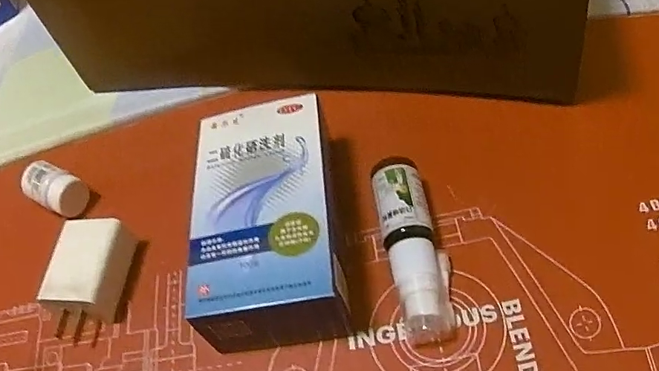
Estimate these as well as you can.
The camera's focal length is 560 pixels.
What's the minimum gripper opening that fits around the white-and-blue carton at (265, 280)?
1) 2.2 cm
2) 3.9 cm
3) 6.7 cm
3
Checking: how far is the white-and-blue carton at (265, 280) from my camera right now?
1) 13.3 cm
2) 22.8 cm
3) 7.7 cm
2
